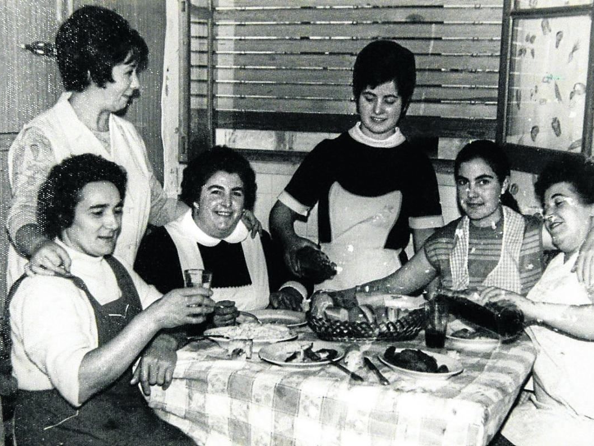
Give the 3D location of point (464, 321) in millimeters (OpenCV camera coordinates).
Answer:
(441, 259, 1703)

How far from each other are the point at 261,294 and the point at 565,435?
1023 millimetres

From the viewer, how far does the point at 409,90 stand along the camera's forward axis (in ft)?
7.63

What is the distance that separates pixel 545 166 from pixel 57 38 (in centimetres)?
166

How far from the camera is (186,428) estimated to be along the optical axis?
146cm

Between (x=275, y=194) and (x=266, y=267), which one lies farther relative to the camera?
(x=275, y=194)

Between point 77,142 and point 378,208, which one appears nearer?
point 77,142

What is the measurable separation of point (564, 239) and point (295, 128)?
1.59 metres

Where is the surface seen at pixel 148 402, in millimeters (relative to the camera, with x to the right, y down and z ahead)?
(-345, 417, 1515)

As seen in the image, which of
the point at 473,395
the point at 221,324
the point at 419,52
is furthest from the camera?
the point at 419,52

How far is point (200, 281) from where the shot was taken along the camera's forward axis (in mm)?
1510

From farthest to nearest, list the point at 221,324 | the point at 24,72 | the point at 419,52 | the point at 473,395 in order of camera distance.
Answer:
the point at 419,52
the point at 24,72
the point at 221,324
the point at 473,395

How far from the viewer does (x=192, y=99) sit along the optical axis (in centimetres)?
310

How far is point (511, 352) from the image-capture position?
1.52m

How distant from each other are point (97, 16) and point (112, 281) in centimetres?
83

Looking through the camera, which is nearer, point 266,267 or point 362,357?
point 362,357

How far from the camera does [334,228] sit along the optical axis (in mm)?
2511

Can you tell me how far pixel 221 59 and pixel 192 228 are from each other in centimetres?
128

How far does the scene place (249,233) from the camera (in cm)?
224

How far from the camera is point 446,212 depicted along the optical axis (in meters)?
2.92

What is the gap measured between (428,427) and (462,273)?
906mm

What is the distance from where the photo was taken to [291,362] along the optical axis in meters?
1.39

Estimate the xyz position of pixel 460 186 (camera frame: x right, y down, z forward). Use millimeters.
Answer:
(507, -113, 2013)
